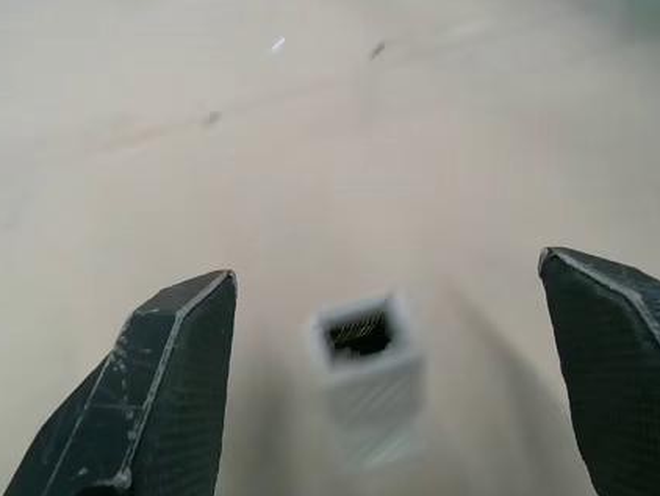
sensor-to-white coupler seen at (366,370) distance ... 0.12 meters
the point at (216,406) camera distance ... 0.09 meters
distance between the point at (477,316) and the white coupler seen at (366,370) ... 0.04 meters
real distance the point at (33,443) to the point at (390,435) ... 0.08 meters
